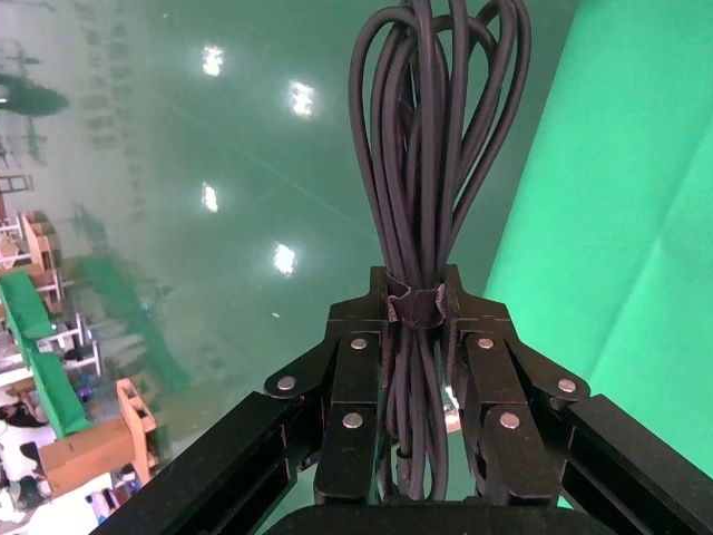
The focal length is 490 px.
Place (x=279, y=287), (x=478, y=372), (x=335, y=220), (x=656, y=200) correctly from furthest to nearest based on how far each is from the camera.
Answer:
(x=279, y=287) → (x=335, y=220) → (x=656, y=200) → (x=478, y=372)

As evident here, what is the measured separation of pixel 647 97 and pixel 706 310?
15.2 cm

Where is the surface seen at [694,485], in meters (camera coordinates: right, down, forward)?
(0.058, 0.037, 0.078)

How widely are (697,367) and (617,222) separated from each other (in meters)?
0.120

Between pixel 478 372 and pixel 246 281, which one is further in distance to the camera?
pixel 246 281

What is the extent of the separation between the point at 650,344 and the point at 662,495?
0.327 m

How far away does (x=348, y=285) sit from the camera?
2.008 feet

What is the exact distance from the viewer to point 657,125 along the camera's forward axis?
0.312 meters

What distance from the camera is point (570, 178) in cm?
36.7

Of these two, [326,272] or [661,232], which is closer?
[661,232]

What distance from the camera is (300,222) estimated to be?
0.650 meters

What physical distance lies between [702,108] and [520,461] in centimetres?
31.2

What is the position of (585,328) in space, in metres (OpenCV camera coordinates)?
(0.191, 0.051, 0.390)

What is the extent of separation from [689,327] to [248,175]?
576mm

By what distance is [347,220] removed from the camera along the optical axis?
0.574 meters

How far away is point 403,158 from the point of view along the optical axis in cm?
14.2

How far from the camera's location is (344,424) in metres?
0.094

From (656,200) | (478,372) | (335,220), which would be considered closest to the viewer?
(478,372)

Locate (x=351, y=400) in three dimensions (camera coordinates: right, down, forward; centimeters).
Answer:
(-0.1, 2.8, 10.1)

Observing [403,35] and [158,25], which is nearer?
[403,35]

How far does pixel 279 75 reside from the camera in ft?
1.957

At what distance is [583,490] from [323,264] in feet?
1.803

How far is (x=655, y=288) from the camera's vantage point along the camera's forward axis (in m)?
0.340
